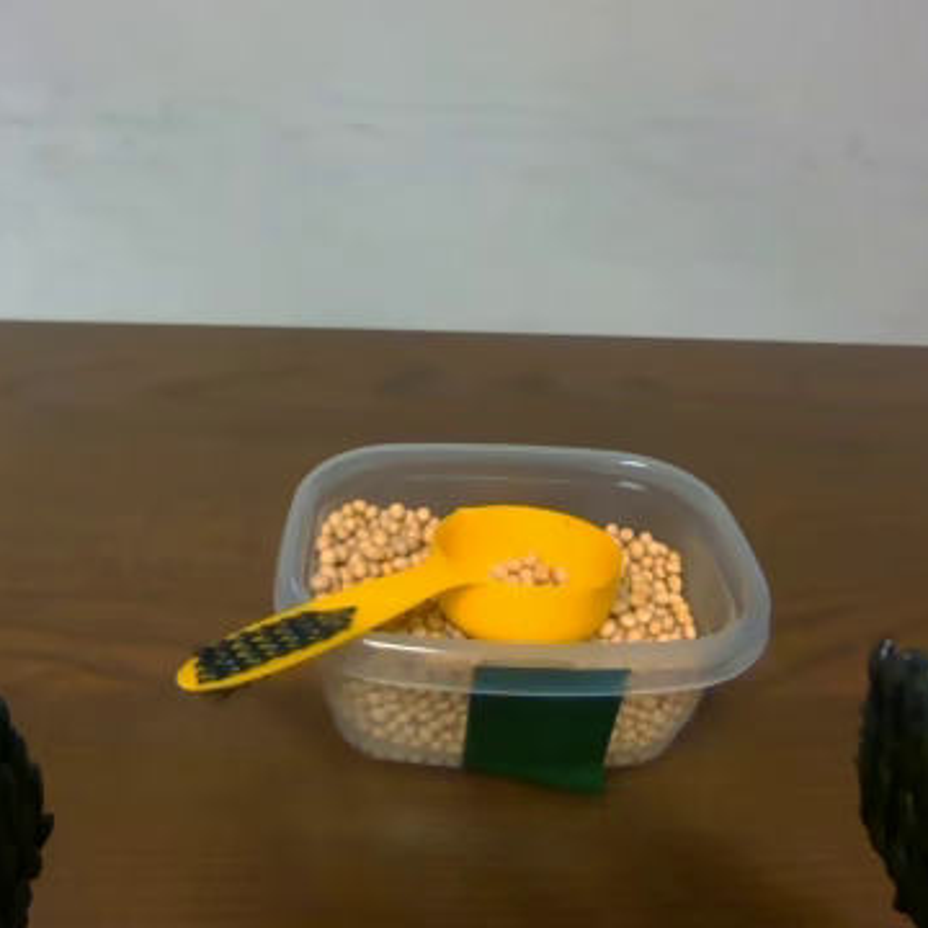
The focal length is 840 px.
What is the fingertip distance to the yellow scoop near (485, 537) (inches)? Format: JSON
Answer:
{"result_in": 8.6}
